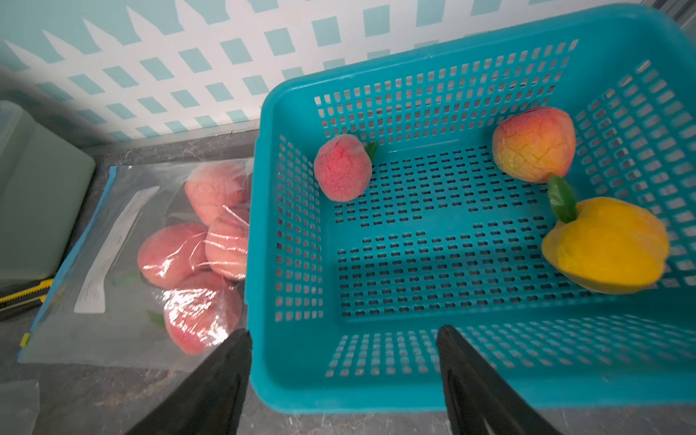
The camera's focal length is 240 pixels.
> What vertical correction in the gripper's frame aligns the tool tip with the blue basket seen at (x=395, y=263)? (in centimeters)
It's 8.3cm down in the gripper's frame.
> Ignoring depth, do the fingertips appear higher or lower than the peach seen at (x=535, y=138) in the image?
The fingertips are lower in the image.
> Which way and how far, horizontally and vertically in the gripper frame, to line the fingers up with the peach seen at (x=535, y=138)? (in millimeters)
Move the gripper 177mm right and 43mm up.
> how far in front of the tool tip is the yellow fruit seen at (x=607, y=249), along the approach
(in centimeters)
About 9.6cm, forward only.
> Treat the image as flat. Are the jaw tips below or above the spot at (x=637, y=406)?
In the image, the jaw tips are above the spot at (x=637, y=406).
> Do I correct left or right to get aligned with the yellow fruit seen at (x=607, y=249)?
Right, that's it.
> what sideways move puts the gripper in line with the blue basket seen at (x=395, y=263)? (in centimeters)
5.7cm right, approximately.
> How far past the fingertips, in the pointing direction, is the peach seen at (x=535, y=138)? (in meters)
0.170m in the pointing direction.
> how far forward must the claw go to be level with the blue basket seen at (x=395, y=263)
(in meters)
0.157m ahead.
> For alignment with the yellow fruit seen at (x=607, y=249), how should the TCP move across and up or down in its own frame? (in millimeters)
Move the gripper 205mm right and 23mm down.
